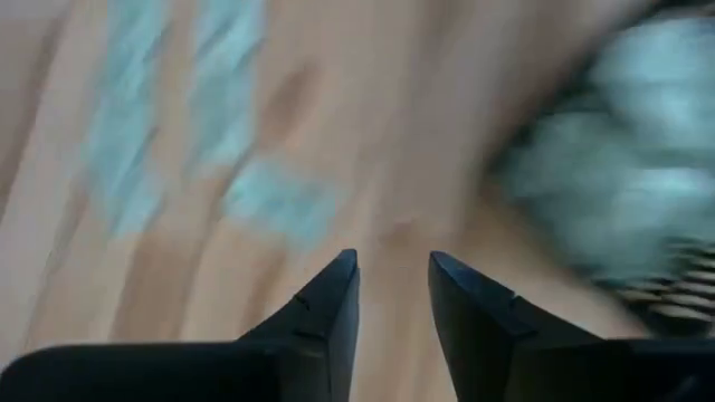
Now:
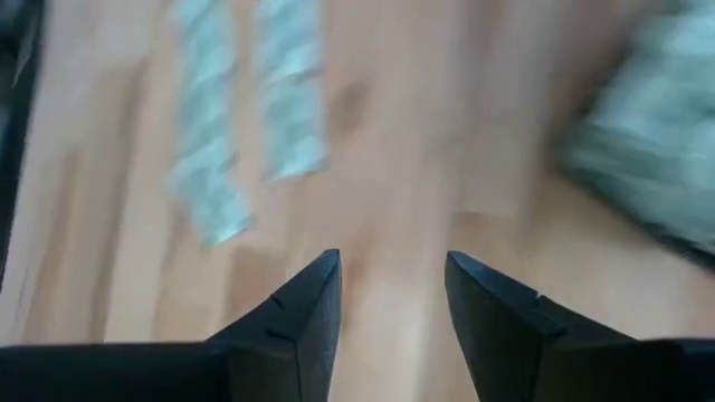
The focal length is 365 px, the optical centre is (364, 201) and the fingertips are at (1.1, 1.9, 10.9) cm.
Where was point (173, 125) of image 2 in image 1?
[90, 92]
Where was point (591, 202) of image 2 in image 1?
[517, 229]
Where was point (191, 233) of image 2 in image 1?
[93, 213]
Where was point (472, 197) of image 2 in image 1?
[401, 207]
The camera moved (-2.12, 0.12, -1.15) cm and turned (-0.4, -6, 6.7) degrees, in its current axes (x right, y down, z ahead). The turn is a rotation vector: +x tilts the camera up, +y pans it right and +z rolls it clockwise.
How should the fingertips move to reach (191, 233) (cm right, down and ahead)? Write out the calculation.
Same point in image 1: (93, 213)
Lens distortion: small
With the camera's turn undone = (93, 213) rotated by (0.4, 6, -6.7) degrees = (151, 237)
Shift in x = 151 - 191 = -40 px
Pixels from centre = 151 - 364 = -213 px
Depth = (focal length × move right - pixels from centre × move ahead) / shift = (365 × (-2.12) - (-213) × (-1.15)) / (-40) = (-773.8 - 244.95) / (-40) = -1018.75 / (-40) = 25.5 cm
Right of the camera = (x - centre x) × depth / focal length = (191 - 364) × 25.5 / 365 = -12.1 cm
Down from the camera = (y - centre y) × depth / focal length = (233 - 201) × 25.5 / 365 = 2.2 cm
Offset = (right, down, depth) - fingertips = (-12.1, 2.2, 25.5) - (1.1, 1.9, 10.9) = (-13.2, 0.3, 14.6) cm
Would the fingertips close on that exact spot? no
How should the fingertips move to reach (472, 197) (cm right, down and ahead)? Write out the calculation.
Same point in image 1: (401, 207)
Lens distortion: small
With the camera's turn undone = (401, 207) rotated by (0.4, 6, -6.7) degrees = (440, 198)
Shift in x = 440 - 472 = -32 px
Pixels from centre = 440 - 364 = 76 px
Depth = (focal length × move right - pixels from centre × move ahead) / shift = (365 × (-2.12) - 76 × (-1.15)) / (-32) = (-773.8 - (-87.4)) / (-32) = -686.4 / (-32) = 21.4 cm
Right of the camera = (x - centre x) × depth / focal length = (472 - 364) × 21.4 / 365 = 6.3 cm
Down from the camera = (y - centre y) × depth / focal length = (197 - 201) × 21.4 / 365 = -0.2 cm
Offset = (right, down, depth) - fingertips = (6.3, -0.2, 21.4) - (1.1, 1.9, 10.9) = (5.2, -2.1, 10.5) cm
Would the fingertips close on that exact spot? no
